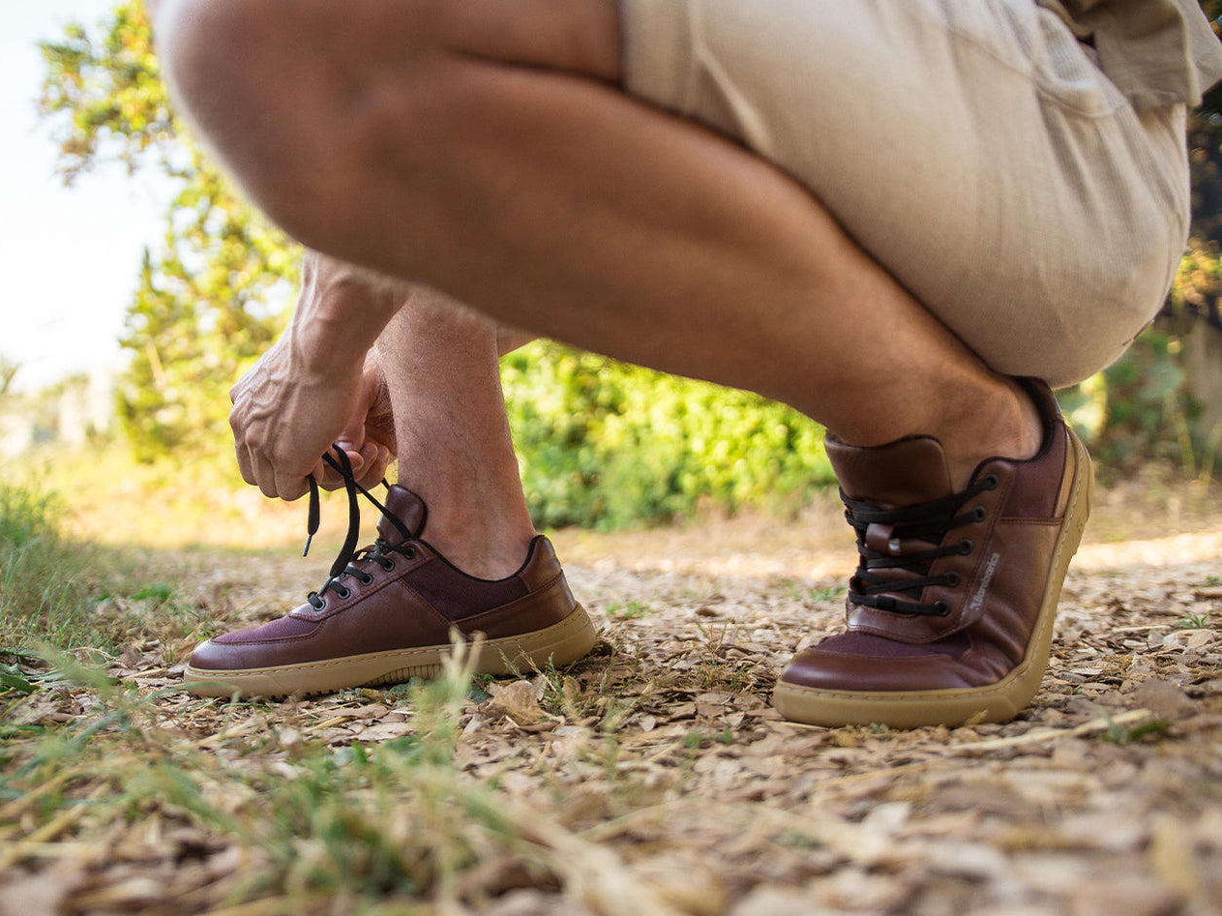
How long is the cream rubber sole at column 402, row 664?
approx. 282 millimetres
How long is the brown leather sneaker at column 399, row 620 in actual size?
approx. 268 millimetres
Report the point-to-point distance between the brown leather sneaker at column 399, row 620 and the cream rubber sole at column 402, row 664.
approx. 31 millimetres
